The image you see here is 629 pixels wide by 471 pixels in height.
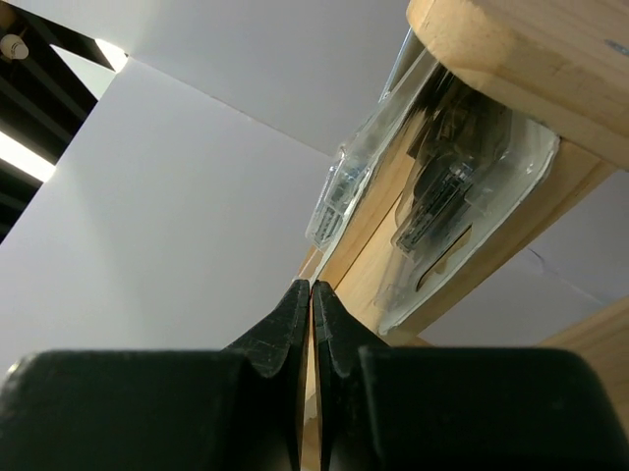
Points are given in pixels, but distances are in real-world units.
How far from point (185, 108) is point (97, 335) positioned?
1.306 feet

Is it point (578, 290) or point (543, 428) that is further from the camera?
point (578, 290)

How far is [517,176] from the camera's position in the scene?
0.337 ft

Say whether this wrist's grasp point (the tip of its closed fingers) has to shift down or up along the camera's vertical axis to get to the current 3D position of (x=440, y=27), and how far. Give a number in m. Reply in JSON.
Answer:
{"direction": "up", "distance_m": 0.070}

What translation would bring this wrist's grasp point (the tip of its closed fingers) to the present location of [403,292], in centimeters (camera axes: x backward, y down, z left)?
(-0.5, 0.5, -3.9)

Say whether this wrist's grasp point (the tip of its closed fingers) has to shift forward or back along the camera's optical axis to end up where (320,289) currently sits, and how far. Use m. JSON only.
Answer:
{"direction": "back", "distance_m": 0.021}

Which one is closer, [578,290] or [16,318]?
[16,318]

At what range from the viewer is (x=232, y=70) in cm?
57.7

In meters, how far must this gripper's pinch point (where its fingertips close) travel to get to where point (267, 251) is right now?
0.488

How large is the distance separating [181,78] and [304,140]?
24.0 cm

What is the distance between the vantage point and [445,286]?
13.0 cm

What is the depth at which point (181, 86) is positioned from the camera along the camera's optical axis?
0.676 m

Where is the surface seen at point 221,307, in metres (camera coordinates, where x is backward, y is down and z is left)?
(-0.609, 0.116, 0.143)

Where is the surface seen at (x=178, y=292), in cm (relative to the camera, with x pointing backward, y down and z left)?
(-61.0, 9.3, 21.2)

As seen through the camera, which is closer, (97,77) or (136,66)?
(136,66)

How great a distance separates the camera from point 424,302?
140 millimetres

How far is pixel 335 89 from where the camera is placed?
1.686 feet

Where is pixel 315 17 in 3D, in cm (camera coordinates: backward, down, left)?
(-41.8, -23.7, -0.4)

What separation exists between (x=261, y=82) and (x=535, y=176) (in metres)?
0.536

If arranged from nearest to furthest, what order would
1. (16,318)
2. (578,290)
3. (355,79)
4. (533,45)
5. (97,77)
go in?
(533,45) → (355,79) → (16,318) → (578,290) → (97,77)

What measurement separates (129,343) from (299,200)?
1.145 ft

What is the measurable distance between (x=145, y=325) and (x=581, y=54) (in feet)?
2.063

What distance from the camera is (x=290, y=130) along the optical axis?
25.68 inches

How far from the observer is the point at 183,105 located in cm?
67.0

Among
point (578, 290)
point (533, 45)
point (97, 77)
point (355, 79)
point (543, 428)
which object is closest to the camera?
point (543, 428)

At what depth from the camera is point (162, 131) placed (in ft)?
2.164

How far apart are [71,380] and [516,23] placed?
107 mm
